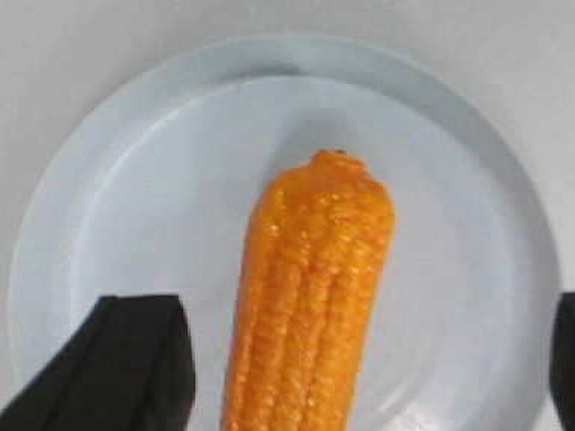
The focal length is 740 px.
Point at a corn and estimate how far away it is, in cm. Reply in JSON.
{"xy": [320, 227], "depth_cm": 21.5}
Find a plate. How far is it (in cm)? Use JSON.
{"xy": [140, 206], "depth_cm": 26.3}
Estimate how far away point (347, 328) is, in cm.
22.1
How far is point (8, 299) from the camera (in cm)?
25.4
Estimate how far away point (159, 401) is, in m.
0.09
